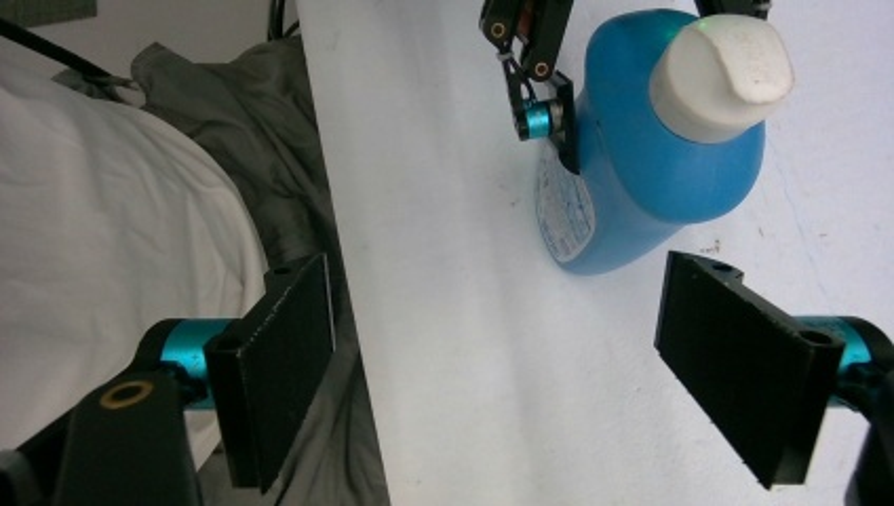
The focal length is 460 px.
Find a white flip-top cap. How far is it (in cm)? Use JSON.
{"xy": [722, 83], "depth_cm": 11.7}
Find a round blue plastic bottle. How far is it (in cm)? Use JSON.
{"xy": [658, 182], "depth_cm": 14.7}
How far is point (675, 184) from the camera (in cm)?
14.5
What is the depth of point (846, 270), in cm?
29.6
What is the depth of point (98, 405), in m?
0.059
